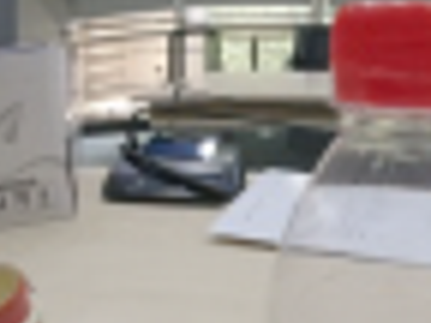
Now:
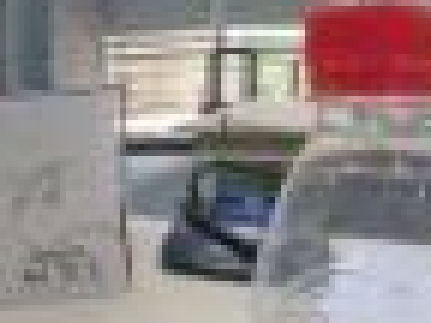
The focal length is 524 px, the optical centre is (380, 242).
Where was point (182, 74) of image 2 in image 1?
[146, 56]
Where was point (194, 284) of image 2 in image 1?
[132, 209]
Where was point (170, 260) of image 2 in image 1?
[111, 190]
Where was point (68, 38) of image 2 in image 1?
[34, 24]
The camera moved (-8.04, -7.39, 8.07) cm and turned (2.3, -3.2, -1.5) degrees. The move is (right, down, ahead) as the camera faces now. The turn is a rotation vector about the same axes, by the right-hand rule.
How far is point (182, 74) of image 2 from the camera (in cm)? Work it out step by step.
Same point in image 1: (146, 56)
Lens distortion: too large to triangulate
Depth by eye: about 467.2 cm
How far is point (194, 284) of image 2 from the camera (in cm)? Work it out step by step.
Same point in image 1: (132, 209)
Lens distortion: too large to triangulate
Depth by eye: about 56.3 cm
